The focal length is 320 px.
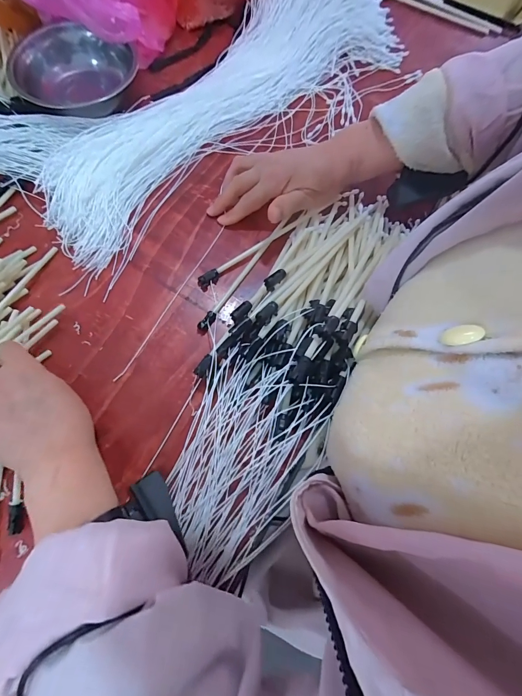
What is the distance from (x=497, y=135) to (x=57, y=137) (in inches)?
18.76

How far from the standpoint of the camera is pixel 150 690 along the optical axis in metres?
0.170

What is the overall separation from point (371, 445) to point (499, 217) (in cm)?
16.3

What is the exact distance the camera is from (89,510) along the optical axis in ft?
0.743

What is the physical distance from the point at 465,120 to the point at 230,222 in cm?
24.2

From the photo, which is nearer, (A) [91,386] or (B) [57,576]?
(B) [57,576]

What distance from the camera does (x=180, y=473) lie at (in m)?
0.307

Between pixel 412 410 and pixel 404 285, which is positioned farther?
pixel 404 285

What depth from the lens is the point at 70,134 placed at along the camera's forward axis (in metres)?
0.358

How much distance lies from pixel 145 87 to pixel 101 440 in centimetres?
46.6

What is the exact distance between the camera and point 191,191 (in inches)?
15.46

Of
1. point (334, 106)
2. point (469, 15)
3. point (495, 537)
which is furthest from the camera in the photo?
point (469, 15)

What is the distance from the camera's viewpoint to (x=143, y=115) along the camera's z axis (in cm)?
38.3

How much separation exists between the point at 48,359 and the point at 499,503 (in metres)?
0.364

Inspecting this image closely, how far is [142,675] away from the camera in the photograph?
17.1cm

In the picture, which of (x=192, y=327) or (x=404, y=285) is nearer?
(x=404, y=285)

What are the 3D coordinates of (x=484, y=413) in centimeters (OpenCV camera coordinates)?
(10.3, 2.9, 16.9)

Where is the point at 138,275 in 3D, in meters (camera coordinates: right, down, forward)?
(-0.143, -0.086, 0.353)

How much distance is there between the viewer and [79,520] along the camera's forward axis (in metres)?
0.219

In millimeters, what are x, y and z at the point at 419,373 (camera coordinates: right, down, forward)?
(93, 13, 209)

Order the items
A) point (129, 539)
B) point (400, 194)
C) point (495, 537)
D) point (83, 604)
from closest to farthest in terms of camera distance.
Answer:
point (495, 537)
point (83, 604)
point (129, 539)
point (400, 194)

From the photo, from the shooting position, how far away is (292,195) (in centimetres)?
33.5

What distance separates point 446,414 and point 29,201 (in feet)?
1.521
